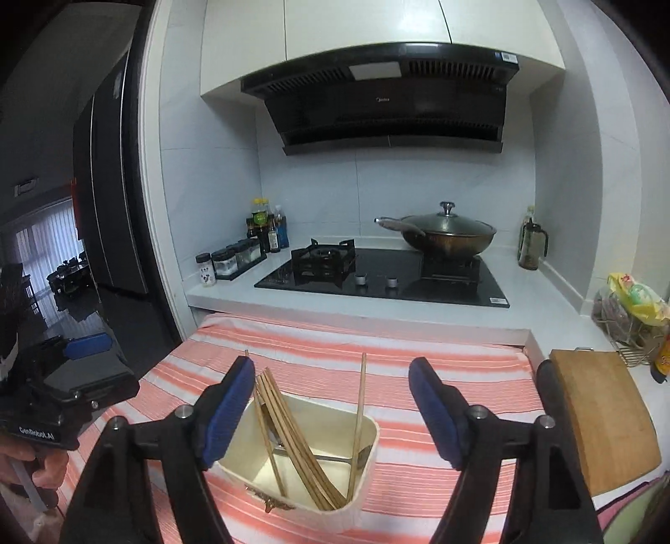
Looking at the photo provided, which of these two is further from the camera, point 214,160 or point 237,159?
point 237,159

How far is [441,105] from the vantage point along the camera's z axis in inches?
25.30

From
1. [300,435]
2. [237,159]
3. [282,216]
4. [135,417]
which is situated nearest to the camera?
[300,435]

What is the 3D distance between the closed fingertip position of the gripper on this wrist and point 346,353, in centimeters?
43.2

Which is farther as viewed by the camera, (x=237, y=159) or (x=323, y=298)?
(x=237, y=159)

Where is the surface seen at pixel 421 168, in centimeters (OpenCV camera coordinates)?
(36.6, -48.8, 91.0)

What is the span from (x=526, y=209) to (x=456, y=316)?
705mm

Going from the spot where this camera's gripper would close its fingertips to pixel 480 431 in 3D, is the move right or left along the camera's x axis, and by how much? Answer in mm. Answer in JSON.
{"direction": "right", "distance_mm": 49}

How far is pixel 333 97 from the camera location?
72.0 cm

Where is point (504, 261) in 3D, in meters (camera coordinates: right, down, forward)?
(0.691, -0.110, 0.852)

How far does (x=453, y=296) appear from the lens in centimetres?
62.8

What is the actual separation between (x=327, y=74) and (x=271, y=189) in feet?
2.14

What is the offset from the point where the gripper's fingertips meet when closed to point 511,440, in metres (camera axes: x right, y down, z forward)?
(0.062, 0.016, -0.068)

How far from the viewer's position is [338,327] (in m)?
0.61

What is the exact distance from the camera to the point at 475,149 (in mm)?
748

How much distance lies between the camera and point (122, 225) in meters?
0.72

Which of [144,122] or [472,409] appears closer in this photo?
[472,409]

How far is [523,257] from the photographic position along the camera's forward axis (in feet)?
2.61

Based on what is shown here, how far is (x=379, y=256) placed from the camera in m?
0.96

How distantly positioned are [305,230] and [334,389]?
88.6 centimetres

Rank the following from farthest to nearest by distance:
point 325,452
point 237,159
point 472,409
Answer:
point 237,159 > point 325,452 > point 472,409

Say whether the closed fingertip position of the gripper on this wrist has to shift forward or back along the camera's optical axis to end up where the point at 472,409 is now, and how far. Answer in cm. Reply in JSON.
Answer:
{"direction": "back", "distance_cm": 5.1}

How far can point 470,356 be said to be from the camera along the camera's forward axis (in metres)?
0.48

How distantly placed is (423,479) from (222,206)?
3.466 feet

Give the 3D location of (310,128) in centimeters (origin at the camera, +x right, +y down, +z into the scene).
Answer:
(-7.6, -61.6, 84.7)

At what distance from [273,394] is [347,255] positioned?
660 mm

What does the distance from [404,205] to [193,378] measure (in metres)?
0.97
